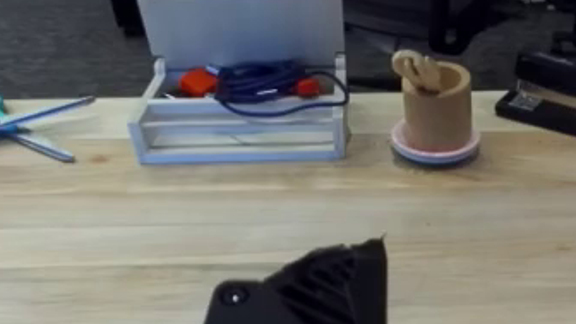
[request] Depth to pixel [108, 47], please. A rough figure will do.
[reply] Approximately 3333 mm.
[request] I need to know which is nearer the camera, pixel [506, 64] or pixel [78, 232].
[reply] Pixel [78, 232].
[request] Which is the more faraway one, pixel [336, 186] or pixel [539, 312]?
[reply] Pixel [336, 186].
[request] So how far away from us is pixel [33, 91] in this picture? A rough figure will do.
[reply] Approximately 2960 mm.
